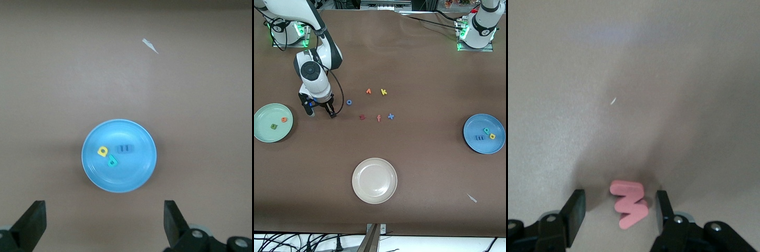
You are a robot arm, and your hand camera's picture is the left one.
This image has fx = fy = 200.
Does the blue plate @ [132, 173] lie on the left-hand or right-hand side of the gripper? That's right.
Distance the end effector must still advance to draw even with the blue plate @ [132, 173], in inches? About 15.3in, forward only.
